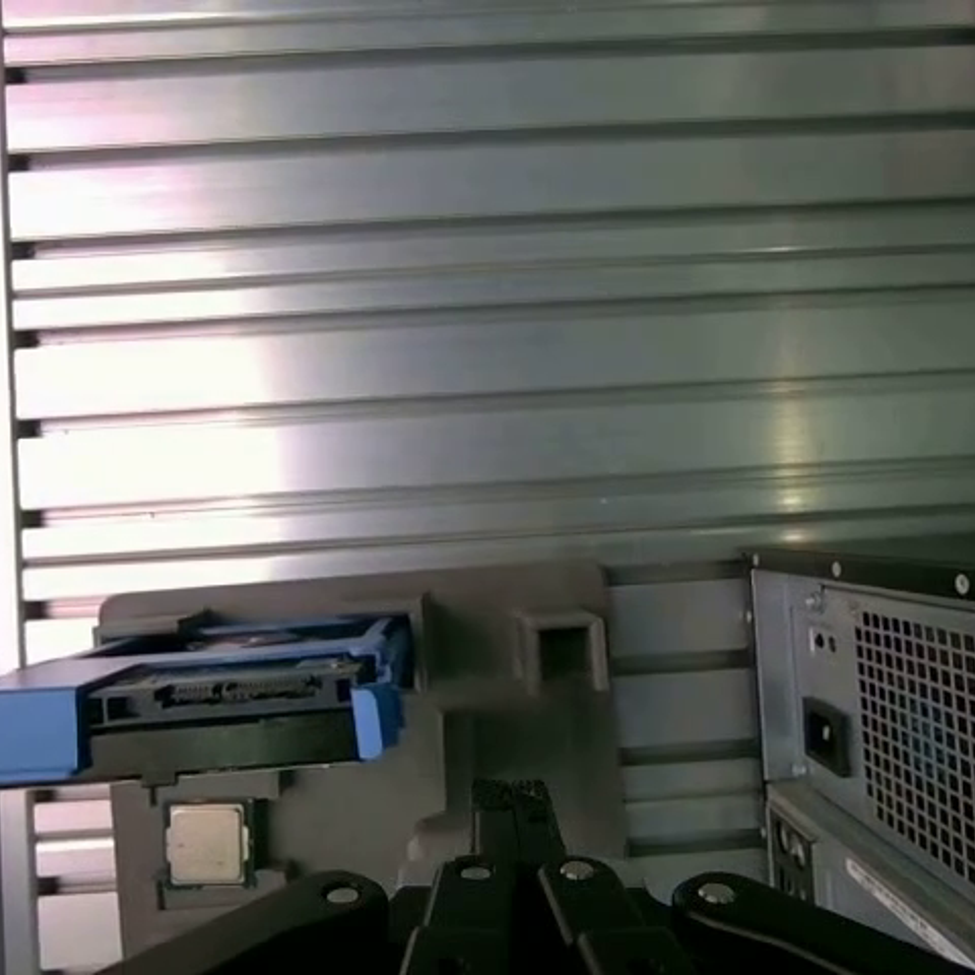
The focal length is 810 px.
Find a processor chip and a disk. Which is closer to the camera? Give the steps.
Processor chip: pixel (204, 837), depth ≈ 32.5 cm
Disk: pixel (202, 701), depth ≈ 19.8 cm
Compare the depths: 19.8 < 32.5
Answer: disk
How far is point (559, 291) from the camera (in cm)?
35.7
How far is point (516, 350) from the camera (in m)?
0.355
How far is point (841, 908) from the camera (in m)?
0.281
